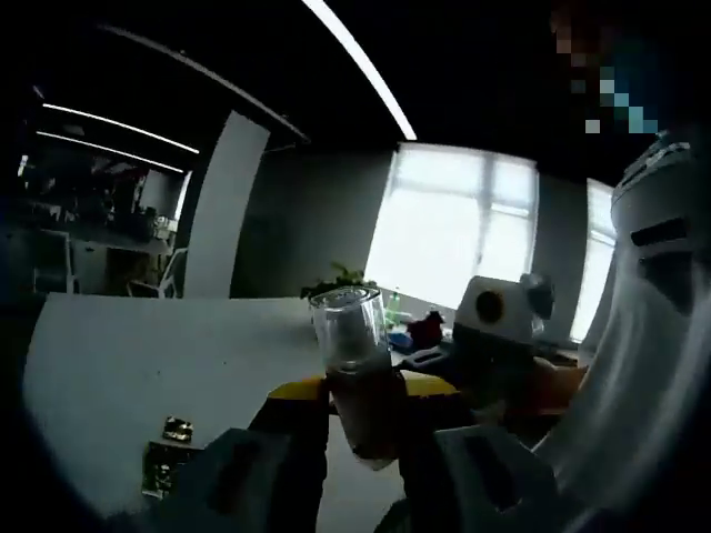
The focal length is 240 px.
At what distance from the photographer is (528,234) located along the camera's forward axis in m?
1.989

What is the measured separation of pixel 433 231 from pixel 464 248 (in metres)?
0.389

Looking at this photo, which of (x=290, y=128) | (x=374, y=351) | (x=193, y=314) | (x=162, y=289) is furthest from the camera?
(x=290, y=128)

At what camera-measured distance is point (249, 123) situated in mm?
2407

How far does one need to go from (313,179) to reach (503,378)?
3382 mm

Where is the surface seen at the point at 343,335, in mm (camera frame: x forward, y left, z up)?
(104, 8, -31)

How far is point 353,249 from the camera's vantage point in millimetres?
2832

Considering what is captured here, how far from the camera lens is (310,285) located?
3.052m

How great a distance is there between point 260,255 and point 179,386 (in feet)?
10.560

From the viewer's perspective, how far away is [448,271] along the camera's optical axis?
2383 mm

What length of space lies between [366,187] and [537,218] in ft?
6.717

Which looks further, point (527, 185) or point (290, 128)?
point (290, 128)

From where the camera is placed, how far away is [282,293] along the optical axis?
3212 mm

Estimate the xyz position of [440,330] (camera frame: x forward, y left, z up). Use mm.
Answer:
(1260, -457, -365)

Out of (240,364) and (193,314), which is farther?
(193,314)

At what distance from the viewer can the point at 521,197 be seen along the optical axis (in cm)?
202.4

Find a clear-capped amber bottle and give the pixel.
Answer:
[358, 372]

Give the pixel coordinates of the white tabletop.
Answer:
(134, 368)

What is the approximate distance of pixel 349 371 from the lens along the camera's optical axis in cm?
10.3
